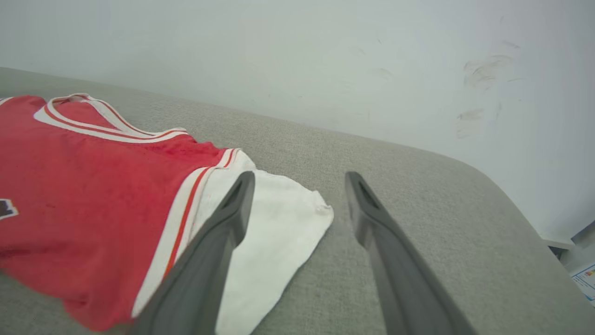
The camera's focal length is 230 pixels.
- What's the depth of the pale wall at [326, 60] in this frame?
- 466 mm
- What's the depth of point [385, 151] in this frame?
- 338 mm
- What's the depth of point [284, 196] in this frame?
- 202 mm
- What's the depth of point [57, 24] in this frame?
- 504 mm
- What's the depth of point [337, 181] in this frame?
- 254 mm
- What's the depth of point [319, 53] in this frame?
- 461 mm
